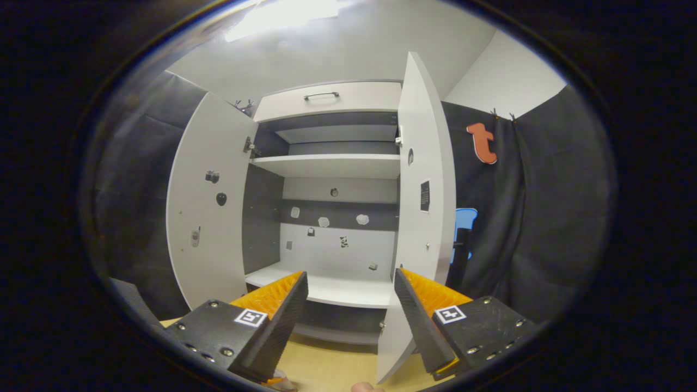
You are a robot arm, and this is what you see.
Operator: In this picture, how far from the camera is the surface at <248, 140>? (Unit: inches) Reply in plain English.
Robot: From the lens, the surface at <248, 140> is about 17.4 inches away.
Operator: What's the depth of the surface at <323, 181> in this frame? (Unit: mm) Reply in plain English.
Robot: The distance between the lens and the surface at <323, 181> is 734 millimetres.
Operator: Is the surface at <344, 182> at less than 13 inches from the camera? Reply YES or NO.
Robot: NO
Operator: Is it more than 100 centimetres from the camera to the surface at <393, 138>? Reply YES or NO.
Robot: NO
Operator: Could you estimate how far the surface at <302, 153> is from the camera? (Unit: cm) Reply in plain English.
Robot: In camera coordinates, the surface at <302, 153> has a depth of 71.8 centimetres.
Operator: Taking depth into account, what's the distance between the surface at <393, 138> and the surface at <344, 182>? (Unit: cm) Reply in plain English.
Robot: The segment joining the surface at <393, 138> and the surface at <344, 182> has a length of 28.5 centimetres.
